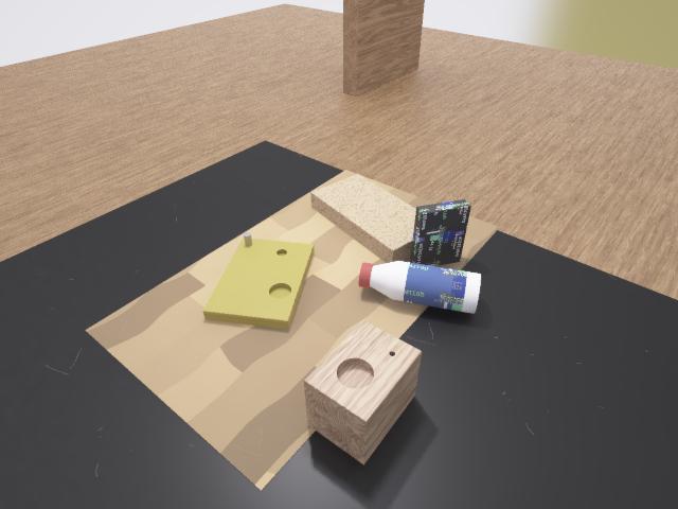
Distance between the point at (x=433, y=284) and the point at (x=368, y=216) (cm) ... 17 cm
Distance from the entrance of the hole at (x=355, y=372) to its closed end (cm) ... 1 cm
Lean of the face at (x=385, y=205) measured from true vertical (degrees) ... 90°
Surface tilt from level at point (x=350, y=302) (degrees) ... 0°
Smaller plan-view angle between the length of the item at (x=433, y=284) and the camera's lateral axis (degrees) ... 15°
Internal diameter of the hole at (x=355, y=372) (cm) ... 3 cm
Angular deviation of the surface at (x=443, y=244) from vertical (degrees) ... 0°
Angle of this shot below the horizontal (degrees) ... 38°
